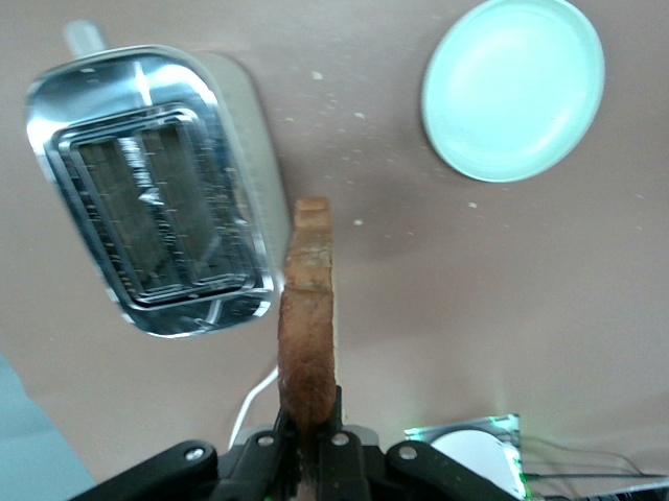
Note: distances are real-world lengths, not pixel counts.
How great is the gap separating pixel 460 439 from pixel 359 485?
679 mm

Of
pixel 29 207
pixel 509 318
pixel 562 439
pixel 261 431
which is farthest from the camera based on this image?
pixel 562 439

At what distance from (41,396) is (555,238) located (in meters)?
0.82

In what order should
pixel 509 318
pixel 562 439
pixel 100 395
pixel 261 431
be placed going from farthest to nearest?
1. pixel 562 439
2. pixel 100 395
3. pixel 509 318
4. pixel 261 431

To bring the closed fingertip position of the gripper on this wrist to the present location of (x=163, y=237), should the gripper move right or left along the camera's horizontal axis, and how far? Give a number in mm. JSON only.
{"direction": "left", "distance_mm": 139}

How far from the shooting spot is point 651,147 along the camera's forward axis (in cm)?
50.2

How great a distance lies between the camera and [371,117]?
1.574 feet

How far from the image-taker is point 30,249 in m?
0.54

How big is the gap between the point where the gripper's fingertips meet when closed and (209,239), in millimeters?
228

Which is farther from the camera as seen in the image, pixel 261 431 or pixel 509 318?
pixel 509 318

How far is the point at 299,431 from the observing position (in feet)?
0.42

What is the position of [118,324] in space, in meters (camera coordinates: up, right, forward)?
(-0.102, -0.322, 0.591)

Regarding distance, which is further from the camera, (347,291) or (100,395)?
(100,395)

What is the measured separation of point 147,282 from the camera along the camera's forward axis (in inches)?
14.18

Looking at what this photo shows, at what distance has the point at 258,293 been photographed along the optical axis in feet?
1.22

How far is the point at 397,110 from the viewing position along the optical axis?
0.48 meters

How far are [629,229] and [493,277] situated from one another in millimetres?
190

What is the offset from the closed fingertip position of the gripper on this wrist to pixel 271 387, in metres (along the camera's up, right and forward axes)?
(-0.150, -0.096, 0.480)

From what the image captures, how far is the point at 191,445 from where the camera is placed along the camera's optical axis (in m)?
0.11

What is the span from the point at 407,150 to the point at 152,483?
459mm

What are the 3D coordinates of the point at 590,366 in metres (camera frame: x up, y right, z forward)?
(-0.180, 0.405, 0.644)

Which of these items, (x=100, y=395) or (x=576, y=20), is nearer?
(x=576, y=20)

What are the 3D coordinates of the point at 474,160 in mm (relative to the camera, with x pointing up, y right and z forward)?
(116, 166, 493)

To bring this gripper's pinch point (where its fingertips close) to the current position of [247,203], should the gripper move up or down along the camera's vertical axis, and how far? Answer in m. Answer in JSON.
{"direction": "up", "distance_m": 0.105}

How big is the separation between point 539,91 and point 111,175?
0.46m

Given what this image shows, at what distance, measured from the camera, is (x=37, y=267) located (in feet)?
1.81

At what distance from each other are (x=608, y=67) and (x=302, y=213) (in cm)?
48.9
